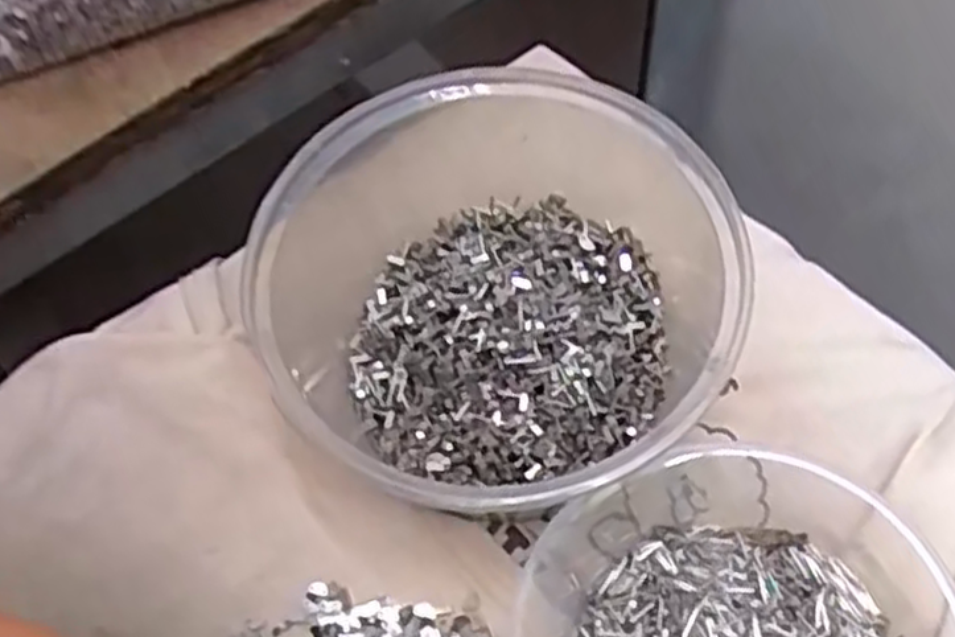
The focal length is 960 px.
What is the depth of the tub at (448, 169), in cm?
30.4
